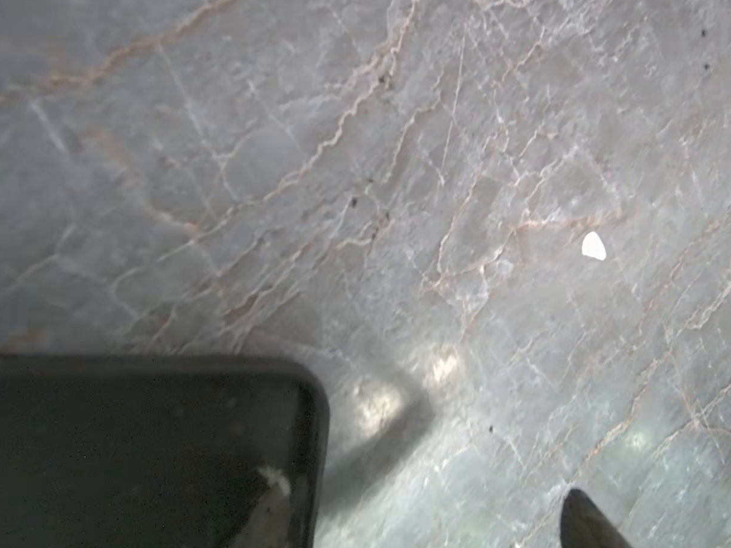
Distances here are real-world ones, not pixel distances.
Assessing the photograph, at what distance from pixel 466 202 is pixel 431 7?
5.1cm

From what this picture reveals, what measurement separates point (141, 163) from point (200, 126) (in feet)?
0.046

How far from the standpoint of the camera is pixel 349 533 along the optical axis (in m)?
0.114

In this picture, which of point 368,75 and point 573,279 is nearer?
point 368,75

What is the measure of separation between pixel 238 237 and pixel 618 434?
15.3 cm

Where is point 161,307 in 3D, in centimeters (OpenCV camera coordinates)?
(-4.4, 0.7, 9.7)

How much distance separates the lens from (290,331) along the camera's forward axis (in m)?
0.105

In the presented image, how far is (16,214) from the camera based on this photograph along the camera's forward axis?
89 millimetres

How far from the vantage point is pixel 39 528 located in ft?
0.300

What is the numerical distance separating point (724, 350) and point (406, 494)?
6.48 inches

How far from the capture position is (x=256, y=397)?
10.3 cm

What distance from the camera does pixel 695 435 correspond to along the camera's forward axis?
0.533 ft

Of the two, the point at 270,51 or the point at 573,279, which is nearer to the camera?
the point at 270,51

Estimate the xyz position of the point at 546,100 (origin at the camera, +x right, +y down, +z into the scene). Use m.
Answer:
(0.060, -0.053, 0.125)

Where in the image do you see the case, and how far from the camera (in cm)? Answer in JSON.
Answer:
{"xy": [73, 482], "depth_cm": 9.2}

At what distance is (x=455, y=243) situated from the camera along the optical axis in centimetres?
11.8

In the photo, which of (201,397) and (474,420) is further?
(474,420)

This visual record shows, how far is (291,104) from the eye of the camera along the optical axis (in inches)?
4.01
